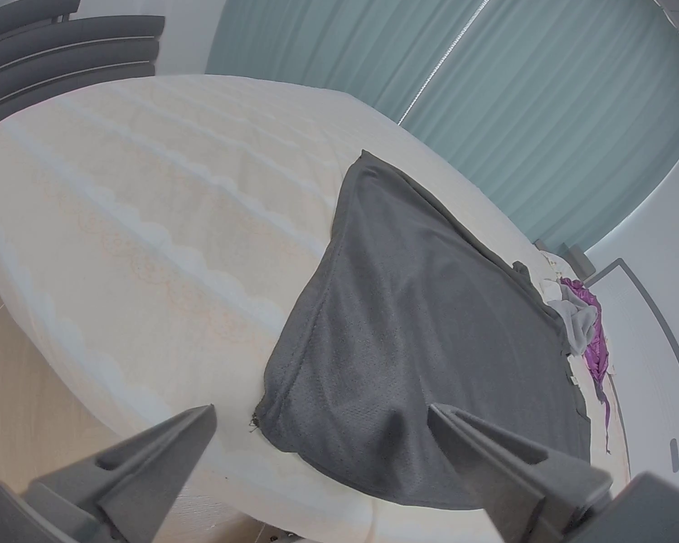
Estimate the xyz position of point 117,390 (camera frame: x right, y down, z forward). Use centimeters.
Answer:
(-10.4, 5.4, 7.3)

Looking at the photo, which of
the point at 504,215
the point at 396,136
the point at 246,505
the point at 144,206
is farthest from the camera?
the point at 504,215

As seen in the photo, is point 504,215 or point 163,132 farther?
point 504,215

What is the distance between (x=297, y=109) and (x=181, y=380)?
1.700 feet

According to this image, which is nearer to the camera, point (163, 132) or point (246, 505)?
point (246, 505)

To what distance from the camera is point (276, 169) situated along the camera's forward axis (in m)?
0.23

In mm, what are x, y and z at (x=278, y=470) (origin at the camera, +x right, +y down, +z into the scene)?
(-27, 93, 85)

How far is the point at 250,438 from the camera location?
3.47 inches

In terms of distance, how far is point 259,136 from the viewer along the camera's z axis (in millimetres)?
272

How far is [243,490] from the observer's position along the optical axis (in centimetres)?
7.5

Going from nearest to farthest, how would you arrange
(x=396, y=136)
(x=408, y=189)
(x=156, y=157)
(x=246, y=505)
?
1. (x=246, y=505)
2. (x=156, y=157)
3. (x=408, y=189)
4. (x=396, y=136)

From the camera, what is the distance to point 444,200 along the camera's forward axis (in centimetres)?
50.4

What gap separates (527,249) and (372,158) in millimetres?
976

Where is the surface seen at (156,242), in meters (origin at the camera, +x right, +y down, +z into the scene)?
(-0.110, -0.020, 0.119)

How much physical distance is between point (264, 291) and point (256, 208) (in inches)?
3.06

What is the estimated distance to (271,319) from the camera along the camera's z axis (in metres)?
0.13

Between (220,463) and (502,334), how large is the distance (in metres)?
0.32

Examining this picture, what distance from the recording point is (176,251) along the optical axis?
0.12m

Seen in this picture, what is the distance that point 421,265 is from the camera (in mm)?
241

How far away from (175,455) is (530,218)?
2054 millimetres

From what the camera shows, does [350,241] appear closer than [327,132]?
Yes

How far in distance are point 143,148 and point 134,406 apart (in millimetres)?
210

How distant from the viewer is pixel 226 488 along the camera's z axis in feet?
0.24
